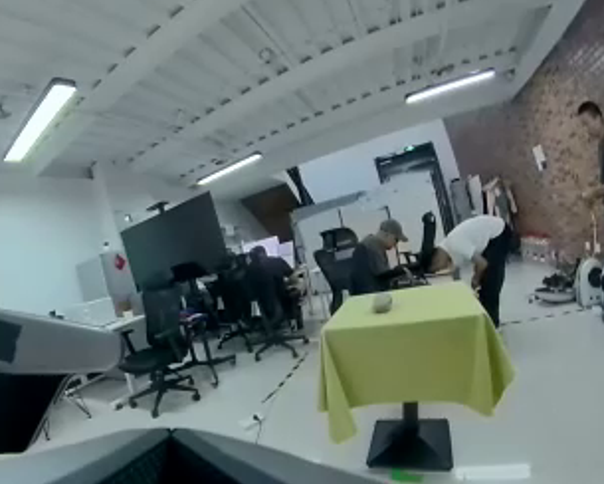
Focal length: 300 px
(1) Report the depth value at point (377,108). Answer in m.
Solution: 4.586 m from the camera.
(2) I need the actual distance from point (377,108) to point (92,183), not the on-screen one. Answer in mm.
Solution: Roughly 4285 mm in a straight line.
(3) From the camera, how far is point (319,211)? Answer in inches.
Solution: Maybe 251.5 in.
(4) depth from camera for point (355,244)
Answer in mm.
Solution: Estimated at 2528 mm.
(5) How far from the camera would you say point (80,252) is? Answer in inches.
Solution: 116.9 in from the camera.
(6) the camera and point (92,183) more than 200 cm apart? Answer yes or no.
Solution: yes
